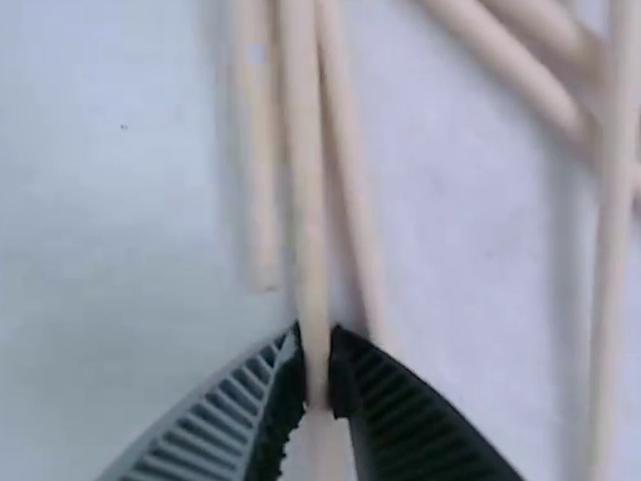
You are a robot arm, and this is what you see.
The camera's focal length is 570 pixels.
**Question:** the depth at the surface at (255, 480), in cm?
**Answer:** 9.1 cm.

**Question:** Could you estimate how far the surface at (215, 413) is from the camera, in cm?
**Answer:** 10.2 cm.

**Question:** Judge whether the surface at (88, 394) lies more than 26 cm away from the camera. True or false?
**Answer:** False.

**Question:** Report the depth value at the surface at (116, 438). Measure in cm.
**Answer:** 15.3 cm.

